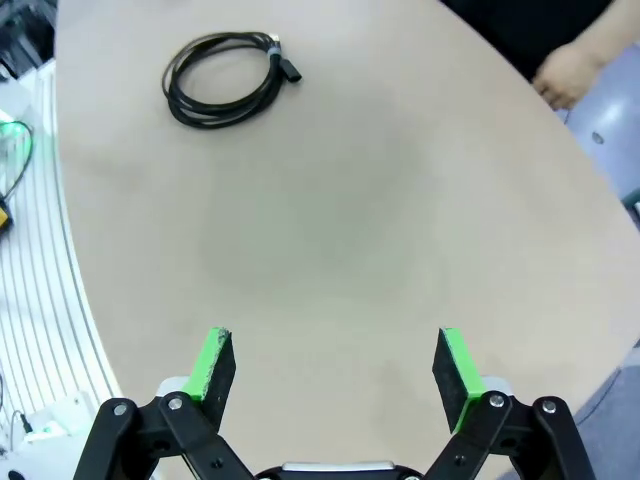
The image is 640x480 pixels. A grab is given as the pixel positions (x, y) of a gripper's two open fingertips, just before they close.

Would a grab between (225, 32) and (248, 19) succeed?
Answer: No

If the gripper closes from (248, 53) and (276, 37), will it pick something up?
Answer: Yes

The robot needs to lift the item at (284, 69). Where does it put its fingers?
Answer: [[258, 61], [290, 51]]

